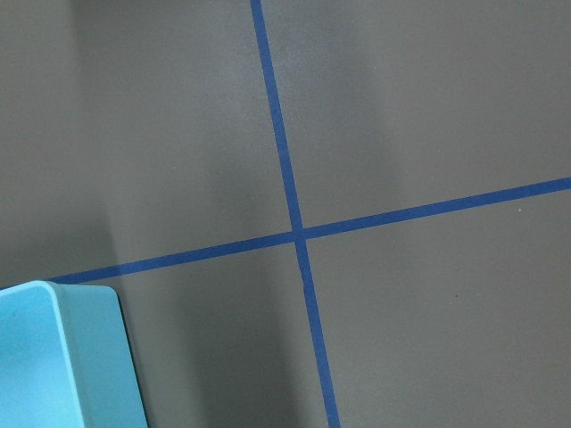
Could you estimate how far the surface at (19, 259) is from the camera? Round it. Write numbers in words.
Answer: thirty-nine centimetres
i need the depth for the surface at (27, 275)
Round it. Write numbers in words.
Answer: thirty-nine centimetres
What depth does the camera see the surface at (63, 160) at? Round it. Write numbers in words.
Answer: forty centimetres
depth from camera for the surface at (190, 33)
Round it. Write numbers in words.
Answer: forty centimetres
